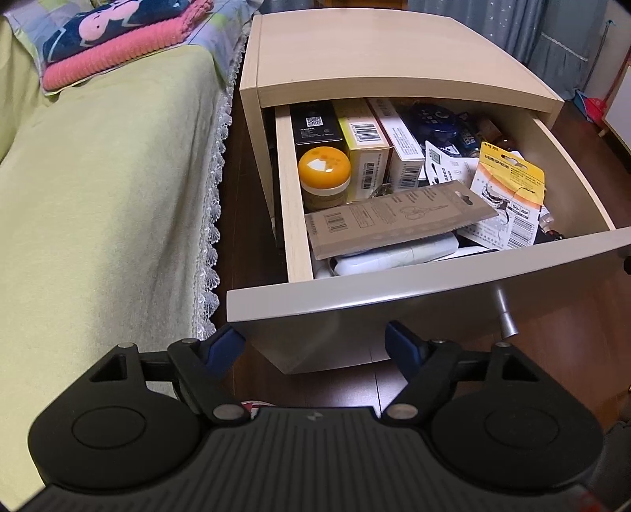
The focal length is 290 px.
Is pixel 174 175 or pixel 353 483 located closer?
pixel 353 483

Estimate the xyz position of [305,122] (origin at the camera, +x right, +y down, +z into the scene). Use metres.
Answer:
(-0.015, -0.146, 0.269)

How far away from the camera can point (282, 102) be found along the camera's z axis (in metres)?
0.24

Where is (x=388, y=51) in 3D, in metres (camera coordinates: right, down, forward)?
(0.076, -0.248, 0.265)

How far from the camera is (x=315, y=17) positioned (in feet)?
1.16

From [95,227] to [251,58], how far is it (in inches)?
9.78

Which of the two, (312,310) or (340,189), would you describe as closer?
(312,310)

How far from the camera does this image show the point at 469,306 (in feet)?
0.47

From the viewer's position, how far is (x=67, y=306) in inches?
7.75

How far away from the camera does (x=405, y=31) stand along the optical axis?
311mm

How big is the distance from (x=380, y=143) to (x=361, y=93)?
5.2cm

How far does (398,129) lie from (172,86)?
1.284 feet

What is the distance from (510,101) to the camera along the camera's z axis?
244mm

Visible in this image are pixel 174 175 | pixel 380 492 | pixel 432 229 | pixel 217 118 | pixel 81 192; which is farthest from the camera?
pixel 217 118

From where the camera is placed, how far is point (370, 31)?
12.03 inches

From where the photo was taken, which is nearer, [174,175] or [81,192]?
[81,192]

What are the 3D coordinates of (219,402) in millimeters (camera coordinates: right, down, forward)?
(-25, 34, 67)

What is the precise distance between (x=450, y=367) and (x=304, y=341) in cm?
8.0

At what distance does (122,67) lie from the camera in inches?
18.82

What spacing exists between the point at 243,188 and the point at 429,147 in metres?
0.54

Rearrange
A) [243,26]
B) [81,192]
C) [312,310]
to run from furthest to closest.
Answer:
[243,26], [81,192], [312,310]

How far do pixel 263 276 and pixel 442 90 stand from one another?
47.4 cm

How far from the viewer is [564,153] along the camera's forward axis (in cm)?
23.4
